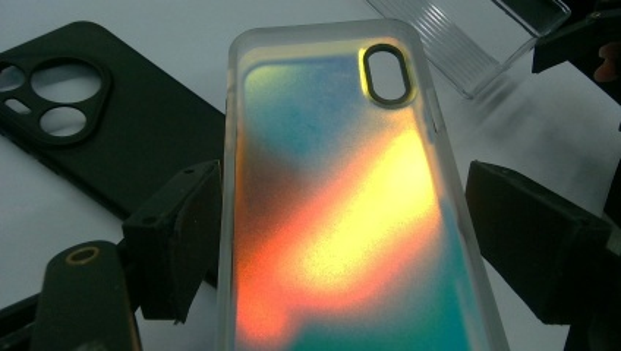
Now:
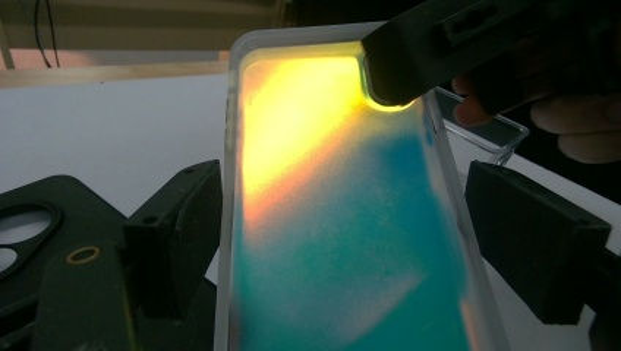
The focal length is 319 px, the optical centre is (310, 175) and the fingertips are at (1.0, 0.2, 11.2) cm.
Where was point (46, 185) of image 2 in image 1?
[76, 34]
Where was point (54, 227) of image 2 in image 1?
[108, 89]
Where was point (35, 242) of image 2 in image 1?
[96, 105]
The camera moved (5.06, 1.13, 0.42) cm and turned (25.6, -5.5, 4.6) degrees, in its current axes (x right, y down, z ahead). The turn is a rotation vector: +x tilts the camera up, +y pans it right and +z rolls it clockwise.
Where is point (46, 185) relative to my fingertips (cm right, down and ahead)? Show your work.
Same point in image 1: (76, 34)
Lens distortion: small
Corrected for the turn = (76, 34) rotated by (-25.6, 5.5, -4.6) degrees = (131, 203)
Shift in x = 131 - 46 = 85 px
Pixels from centre = 131 - 310 = -179 px
Depth = (focal length * move right - pixels from centre * move ahead) / shift = (319 * 5.06 - (-179) * 0.42) / 85 = (1614.14 - (-75.18)) / 85 = 1689.32 / 85 = 19.9 cm
Right of the camera: about -16.7 cm
Down from the camera: about 0.6 cm
Offset = (right, down, depth) - fingertips = (-16.7, 0.6, 19.9) - (1.0, 0.2, 11.2) = (-17.7, 0.4, 8.7) cm
Would closing now pinch that exact spot? no
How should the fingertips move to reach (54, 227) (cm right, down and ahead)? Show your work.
Same point in image 1: (108, 89)
Lens distortion: small
Corrected for the turn = (108, 89) rotated by (-25.6, 5.5, -4.6) degrees = (150, 249)
Shift in x = 150 - 54 = 96 px
Pixels from centre = 150 - 310 = -160 px
Depth = (focal length * move right - pixels from centre * move ahead) / shift = (319 * 5.06 - (-160) * 0.42) / 96 = (1614.14 - (-67.2)) / 96 = 1681.34 / 96 = 17.5 cm
Right of the camera: about -14.2 cm
Down from the camera: about 2.9 cm
Offset = (right, down, depth) - fingertips = (-14.2, 2.9, 17.5) - (1.0, 0.2, 11.2) = (-15.2, 2.7, 6.3) cm
Would closing now pinch that exact spot? no
